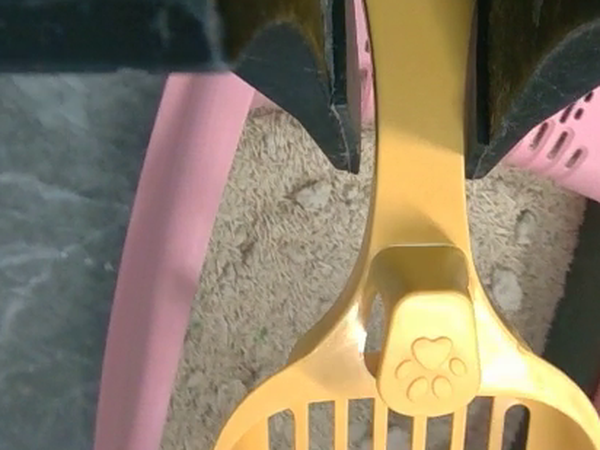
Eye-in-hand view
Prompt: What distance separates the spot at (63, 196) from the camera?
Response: The depth is 36.2 cm.

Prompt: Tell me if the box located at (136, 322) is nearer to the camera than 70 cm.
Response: yep

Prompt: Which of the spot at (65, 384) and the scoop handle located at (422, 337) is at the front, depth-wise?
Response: The scoop handle located at (422, 337) is closer to the camera.

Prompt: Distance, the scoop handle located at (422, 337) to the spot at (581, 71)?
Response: Estimated: 5.5 cm.

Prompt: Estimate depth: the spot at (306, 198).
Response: That's 36.2 cm.

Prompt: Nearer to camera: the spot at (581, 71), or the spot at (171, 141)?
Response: The spot at (581, 71), it seems.

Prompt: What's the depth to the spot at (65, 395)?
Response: That's 38.4 cm.

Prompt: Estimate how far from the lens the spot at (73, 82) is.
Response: About 35.1 cm from the camera.

